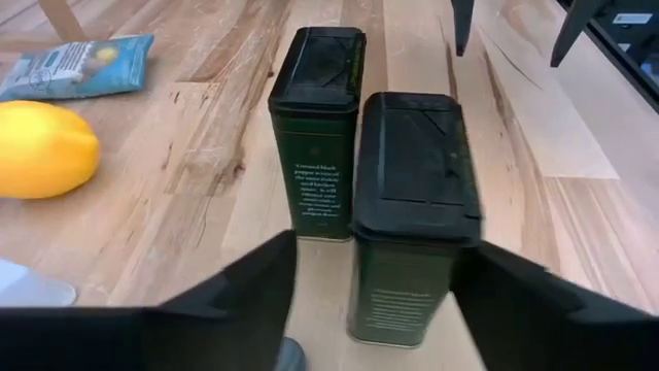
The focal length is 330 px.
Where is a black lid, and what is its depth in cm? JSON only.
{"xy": [415, 194], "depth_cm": 8.2}
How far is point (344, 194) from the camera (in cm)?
14.2
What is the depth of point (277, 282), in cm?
8.2
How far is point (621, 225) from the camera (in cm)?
19.1
